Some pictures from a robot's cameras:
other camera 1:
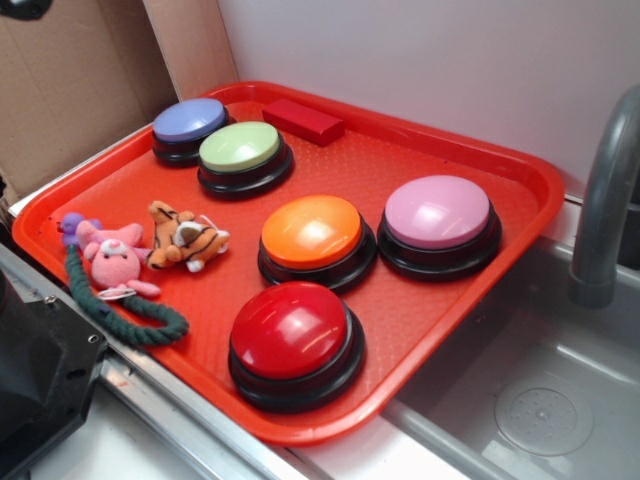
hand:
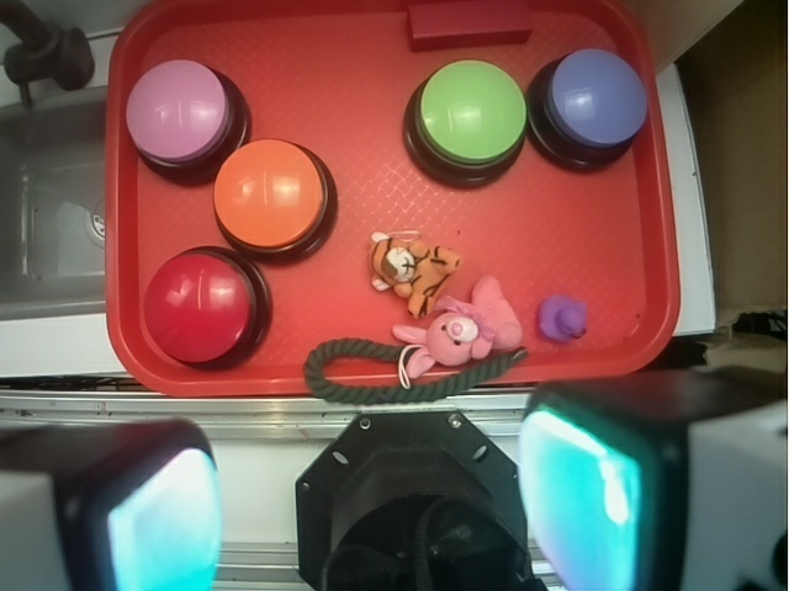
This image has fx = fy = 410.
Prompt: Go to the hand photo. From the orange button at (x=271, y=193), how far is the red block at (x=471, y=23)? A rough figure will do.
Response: approximately 19 centimeters

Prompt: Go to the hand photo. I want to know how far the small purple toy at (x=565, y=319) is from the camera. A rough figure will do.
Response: approximately 27 centimeters

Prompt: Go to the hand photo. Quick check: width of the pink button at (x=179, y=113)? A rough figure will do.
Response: approximately 7 centimeters

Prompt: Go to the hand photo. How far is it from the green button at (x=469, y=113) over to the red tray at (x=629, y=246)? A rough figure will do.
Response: approximately 16 centimeters

